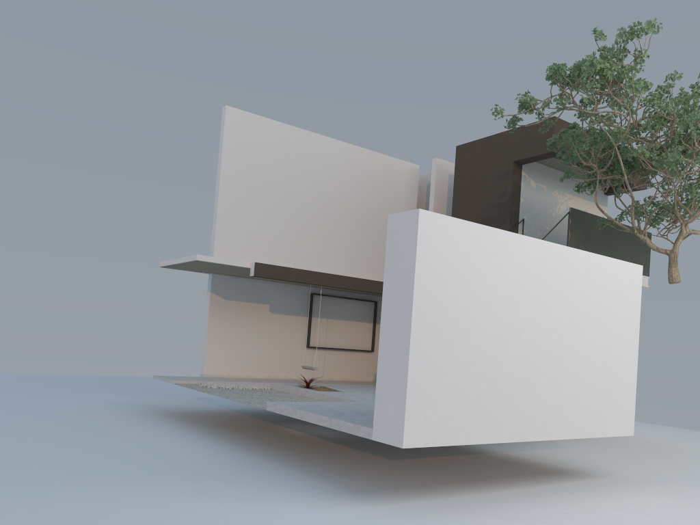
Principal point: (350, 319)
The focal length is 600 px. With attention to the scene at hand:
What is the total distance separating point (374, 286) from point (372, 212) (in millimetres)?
3146

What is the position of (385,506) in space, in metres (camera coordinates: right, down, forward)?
(0.36, 1.89, 6.10)

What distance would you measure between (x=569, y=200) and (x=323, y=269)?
5.98 meters

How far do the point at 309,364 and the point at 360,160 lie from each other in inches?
206

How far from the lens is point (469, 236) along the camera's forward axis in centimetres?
638

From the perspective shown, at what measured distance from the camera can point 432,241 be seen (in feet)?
19.9

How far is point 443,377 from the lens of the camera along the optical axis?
6.18 metres

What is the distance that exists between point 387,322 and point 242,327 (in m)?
7.47

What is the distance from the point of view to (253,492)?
629cm

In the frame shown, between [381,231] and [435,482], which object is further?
[381,231]

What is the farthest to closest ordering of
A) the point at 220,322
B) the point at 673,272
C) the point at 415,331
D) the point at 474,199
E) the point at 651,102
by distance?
the point at 474,199, the point at 220,322, the point at 673,272, the point at 651,102, the point at 415,331

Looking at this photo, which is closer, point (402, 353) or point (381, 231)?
point (402, 353)

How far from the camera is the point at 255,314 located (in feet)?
43.8

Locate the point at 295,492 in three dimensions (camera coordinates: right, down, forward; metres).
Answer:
(-0.58, 1.84, 6.41)

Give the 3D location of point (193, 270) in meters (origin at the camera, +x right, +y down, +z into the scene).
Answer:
(-3.22, -1.01, 12.38)

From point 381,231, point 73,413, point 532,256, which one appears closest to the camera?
point 532,256

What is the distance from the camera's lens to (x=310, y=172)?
14.1 m

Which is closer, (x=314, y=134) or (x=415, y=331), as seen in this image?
(x=415, y=331)

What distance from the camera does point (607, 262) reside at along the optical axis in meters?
7.90

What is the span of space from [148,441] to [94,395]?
5.99 m

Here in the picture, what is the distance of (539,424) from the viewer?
710 cm

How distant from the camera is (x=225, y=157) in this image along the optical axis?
1289 centimetres

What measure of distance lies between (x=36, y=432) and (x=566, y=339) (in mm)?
7466
